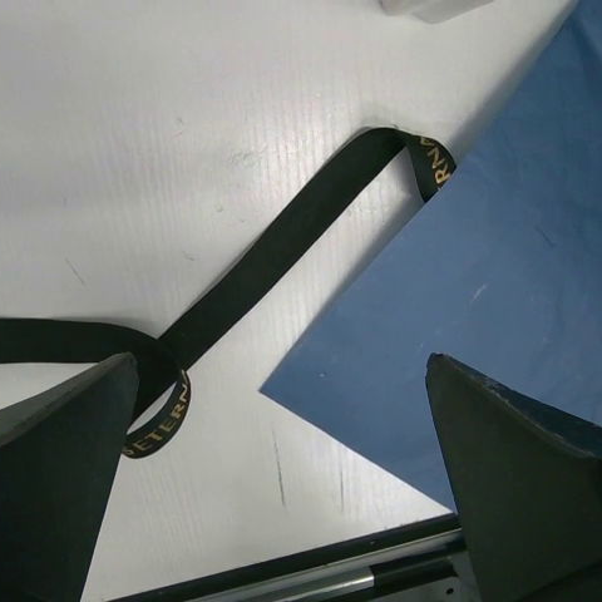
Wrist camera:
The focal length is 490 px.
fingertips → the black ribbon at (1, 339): 172 mm
